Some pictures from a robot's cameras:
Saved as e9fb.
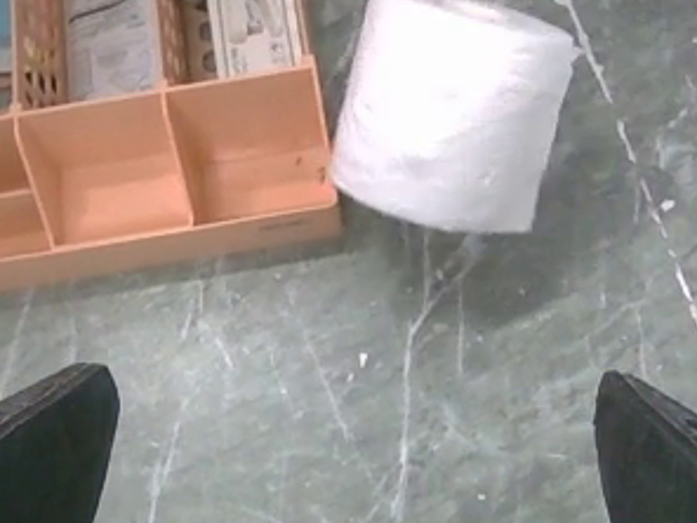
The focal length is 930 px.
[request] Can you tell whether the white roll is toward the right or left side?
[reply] Right.
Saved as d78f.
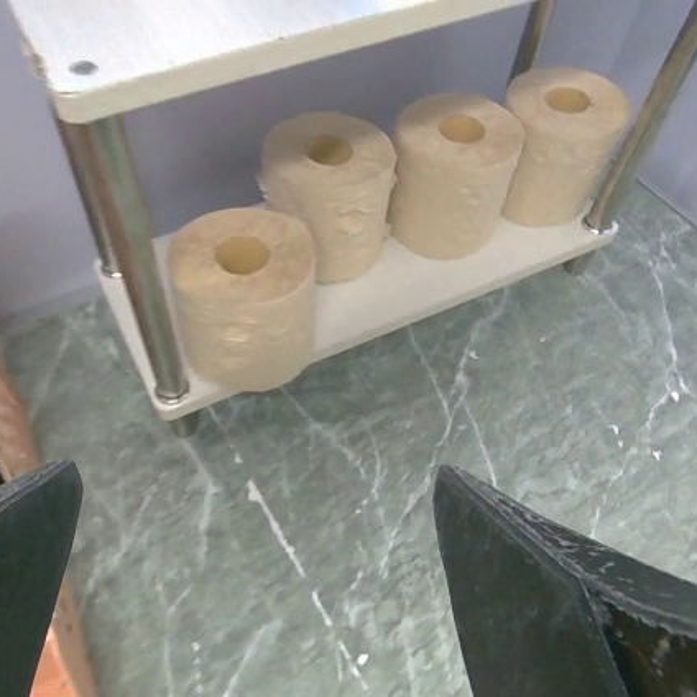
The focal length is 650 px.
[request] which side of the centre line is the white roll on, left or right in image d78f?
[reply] Right.
